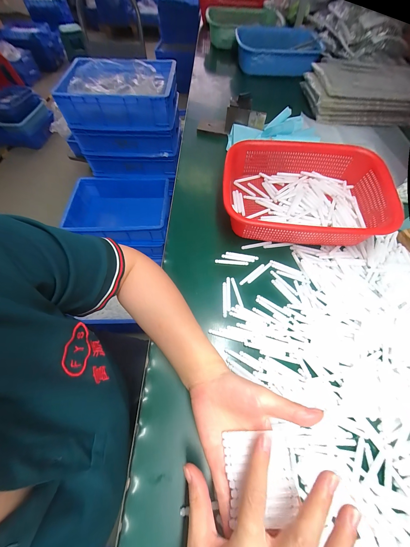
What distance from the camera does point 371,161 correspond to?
1.226 ft

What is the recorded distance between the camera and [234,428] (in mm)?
213

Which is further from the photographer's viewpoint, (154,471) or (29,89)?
(29,89)

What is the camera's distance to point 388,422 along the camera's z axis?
26.6 cm

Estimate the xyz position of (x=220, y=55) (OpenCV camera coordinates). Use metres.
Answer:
(0.054, -0.771, 0.743)

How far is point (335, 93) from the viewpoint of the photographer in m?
0.538

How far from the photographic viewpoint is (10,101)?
1.608 meters

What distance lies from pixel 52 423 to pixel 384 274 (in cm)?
48.5

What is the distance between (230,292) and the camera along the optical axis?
13.70 inches

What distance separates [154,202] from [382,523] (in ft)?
3.696

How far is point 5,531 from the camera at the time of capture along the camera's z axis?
5.18 inches

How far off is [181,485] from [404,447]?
0.885 feet

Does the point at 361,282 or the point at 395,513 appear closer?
the point at 395,513

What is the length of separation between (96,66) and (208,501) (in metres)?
1.299

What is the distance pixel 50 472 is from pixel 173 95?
1.013 meters

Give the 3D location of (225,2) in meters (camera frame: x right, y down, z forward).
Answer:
(0.070, -0.941, 0.730)

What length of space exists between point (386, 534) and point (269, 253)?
0.358 m

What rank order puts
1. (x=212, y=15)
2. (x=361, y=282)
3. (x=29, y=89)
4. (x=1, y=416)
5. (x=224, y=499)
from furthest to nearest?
(x=29, y=89), (x=212, y=15), (x=361, y=282), (x=224, y=499), (x=1, y=416)

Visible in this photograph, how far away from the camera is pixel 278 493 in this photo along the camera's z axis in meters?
0.187

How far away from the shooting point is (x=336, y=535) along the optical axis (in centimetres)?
15.2

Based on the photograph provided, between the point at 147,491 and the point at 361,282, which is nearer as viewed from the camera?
the point at 147,491

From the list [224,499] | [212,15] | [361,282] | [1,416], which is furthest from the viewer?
[212,15]

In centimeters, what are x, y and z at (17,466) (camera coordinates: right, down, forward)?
(-12.6, 13.0, 14.1)
